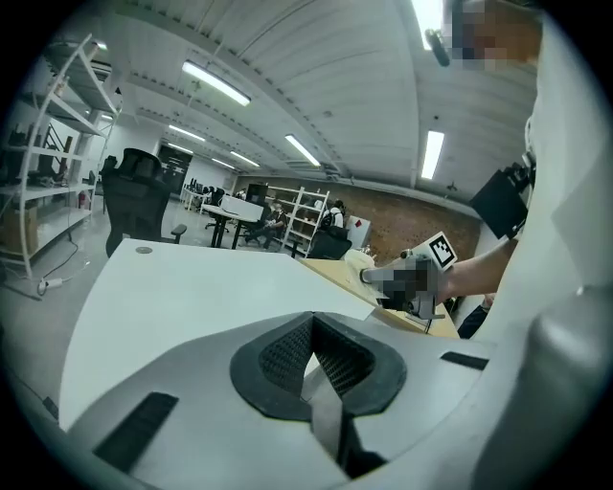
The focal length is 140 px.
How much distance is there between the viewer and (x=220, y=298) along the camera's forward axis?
30.8 centimetres

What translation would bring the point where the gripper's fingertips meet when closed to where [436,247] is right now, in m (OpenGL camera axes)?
(0.225, 0.045, -0.105)

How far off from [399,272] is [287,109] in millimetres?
2951

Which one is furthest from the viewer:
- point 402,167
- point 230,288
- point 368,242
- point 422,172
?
point 368,242

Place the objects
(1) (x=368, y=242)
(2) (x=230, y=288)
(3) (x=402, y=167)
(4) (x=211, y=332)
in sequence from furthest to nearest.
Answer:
(1) (x=368, y=242), (3) (x=402, y=167), (2) (x=230, y=288), (4) (x=211, y=332)

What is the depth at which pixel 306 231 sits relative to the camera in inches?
171.41

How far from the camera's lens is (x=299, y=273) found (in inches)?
26.62

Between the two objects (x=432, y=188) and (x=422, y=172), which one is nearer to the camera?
(x=422, y=172)

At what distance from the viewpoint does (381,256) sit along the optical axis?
343.3cm

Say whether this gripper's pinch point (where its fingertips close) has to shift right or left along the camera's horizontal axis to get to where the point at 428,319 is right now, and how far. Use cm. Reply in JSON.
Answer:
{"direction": "right", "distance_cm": 20.4}

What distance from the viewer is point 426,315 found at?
0.650 ft

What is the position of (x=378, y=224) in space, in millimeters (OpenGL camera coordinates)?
(1830, 491, -3566)

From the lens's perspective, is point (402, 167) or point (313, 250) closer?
point (313, 250)

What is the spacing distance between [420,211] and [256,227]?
4.112 metres

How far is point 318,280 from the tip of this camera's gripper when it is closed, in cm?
56.3

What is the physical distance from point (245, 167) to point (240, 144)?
108.4 cm

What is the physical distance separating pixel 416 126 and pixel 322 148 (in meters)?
2.037

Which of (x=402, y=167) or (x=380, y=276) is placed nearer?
(x=380, y=276)

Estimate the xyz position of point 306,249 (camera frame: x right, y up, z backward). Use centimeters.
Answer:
(-5.9, -18.2, -420.1)

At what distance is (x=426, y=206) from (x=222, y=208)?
4.458 meters

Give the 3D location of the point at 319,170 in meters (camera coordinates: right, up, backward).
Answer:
(0.316, 2.200, -4.119)

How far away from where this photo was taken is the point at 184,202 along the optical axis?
4726 millimetres

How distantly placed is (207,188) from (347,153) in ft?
16.370

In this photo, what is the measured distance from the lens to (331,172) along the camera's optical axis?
4086 mm

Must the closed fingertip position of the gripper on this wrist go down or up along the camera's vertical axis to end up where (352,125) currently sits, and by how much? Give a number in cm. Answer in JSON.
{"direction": "up", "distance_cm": 213.1}

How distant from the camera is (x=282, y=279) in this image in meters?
0.541

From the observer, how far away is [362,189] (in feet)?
12.783
